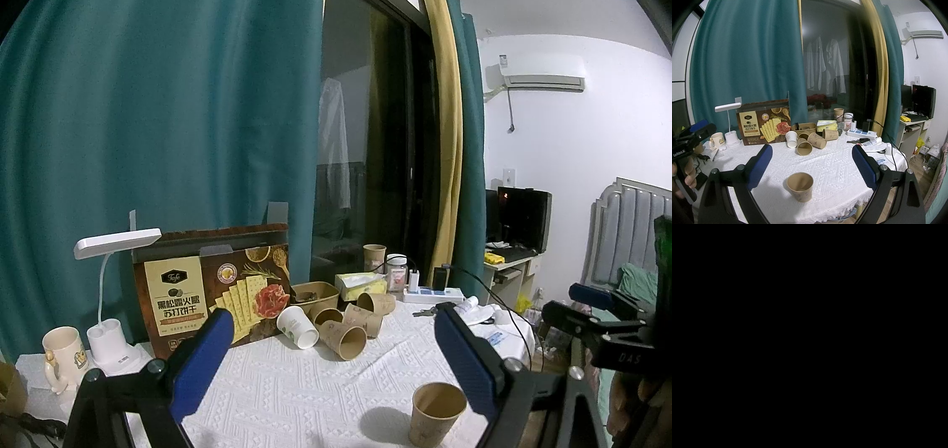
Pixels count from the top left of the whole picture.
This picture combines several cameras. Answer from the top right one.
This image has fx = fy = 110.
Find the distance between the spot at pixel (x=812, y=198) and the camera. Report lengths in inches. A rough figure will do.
10 in
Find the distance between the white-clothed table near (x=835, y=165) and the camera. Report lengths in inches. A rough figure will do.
16 in
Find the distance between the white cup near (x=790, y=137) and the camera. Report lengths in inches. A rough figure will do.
22 in
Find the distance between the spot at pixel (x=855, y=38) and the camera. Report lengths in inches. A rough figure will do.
39 in
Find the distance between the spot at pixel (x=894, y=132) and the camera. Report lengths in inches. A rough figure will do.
32 in
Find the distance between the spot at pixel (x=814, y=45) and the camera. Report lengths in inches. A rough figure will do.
41 in
